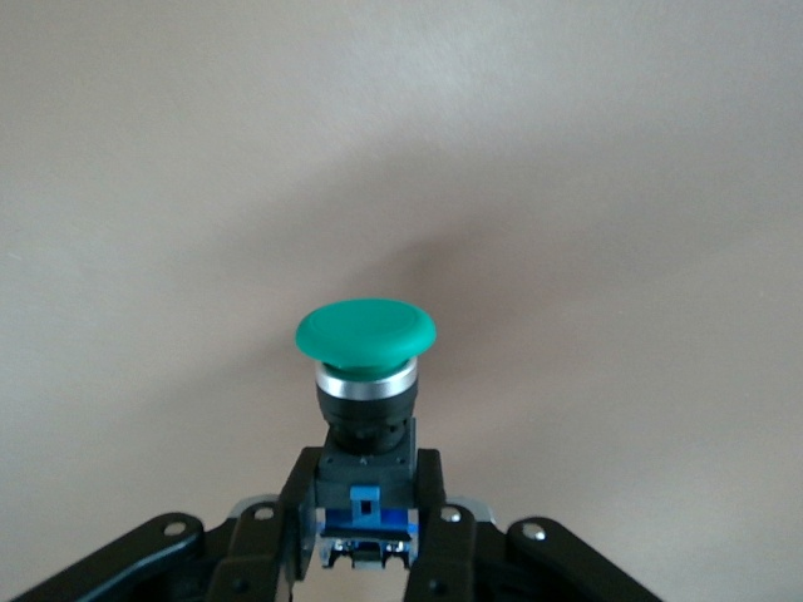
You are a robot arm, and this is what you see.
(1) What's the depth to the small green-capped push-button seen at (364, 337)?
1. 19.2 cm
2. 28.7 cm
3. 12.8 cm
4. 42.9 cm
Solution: 3.
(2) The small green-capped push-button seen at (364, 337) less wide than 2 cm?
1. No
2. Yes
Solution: 1.
